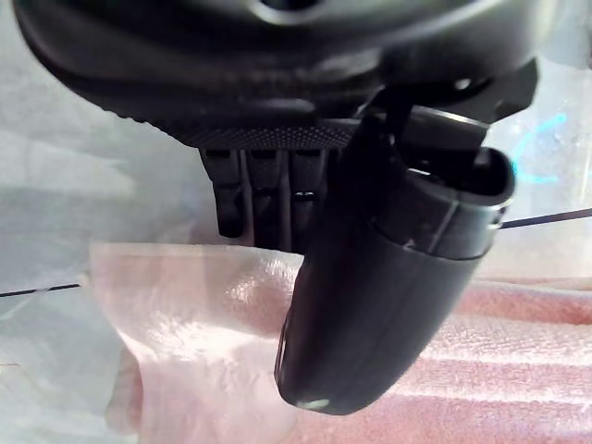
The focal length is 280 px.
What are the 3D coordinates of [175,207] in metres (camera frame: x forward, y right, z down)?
(0.195, -0.093, -0.018)

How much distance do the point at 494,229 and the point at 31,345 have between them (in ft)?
1.398

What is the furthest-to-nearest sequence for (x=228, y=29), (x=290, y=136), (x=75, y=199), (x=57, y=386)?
(x=57, y=386)
(x=75, y=199)
(x=290, y=136)
(x=228, y=29)

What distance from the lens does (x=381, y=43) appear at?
1.65 inches

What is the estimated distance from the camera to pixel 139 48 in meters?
0.045

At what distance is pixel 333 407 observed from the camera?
83 millimetres

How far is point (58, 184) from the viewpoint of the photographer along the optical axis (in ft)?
0.661

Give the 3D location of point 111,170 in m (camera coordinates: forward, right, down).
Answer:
(0.190, -0.134, -0.043)

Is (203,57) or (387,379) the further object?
(387,379)

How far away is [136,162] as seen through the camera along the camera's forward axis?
7.28 inches

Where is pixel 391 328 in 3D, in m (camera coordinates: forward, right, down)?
(0.064, 0.019, 0.022)

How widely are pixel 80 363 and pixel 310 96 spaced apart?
1.244ft

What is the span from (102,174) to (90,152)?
0.050 ft

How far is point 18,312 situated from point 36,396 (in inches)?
6.09

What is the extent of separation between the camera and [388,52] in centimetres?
4.3

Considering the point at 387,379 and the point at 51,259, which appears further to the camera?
the point at 51,259

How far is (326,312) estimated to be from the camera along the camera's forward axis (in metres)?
0.069

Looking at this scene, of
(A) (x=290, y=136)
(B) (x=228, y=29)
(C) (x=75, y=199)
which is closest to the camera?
(B) (x=228, y=29)

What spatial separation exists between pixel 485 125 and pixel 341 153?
29 mm

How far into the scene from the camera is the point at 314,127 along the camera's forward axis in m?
0.064

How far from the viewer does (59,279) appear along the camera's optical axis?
0.791 feet

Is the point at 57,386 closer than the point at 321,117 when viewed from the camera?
No

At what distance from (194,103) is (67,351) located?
35.8 centimetres
